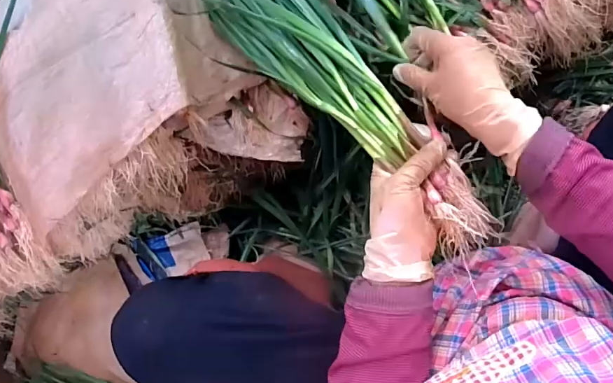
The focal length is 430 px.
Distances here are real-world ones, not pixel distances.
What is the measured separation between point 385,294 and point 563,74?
51.6 cm

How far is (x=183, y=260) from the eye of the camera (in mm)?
660

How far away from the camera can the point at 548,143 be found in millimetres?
319

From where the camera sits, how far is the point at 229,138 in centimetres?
57.3

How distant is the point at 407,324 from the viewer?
0.358 m

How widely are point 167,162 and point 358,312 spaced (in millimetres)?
284

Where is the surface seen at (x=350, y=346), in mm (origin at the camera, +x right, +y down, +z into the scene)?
(38, 143, 378)

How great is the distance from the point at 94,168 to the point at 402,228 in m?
0.325

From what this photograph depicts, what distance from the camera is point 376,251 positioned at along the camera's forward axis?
14.73 inches

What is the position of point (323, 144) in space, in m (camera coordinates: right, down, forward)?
(0.023, -0.066, 0.603)

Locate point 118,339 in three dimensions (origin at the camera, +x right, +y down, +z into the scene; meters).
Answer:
(-0.183, 0.136, 0.365)

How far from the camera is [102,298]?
67.9cm

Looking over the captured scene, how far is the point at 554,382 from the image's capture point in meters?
0.230

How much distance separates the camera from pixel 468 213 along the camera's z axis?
1.281 ft

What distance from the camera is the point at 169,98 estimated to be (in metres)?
0.443

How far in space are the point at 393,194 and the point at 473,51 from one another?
149mm

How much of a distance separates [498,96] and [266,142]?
335 mm

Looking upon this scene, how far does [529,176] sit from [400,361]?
20.1 cm
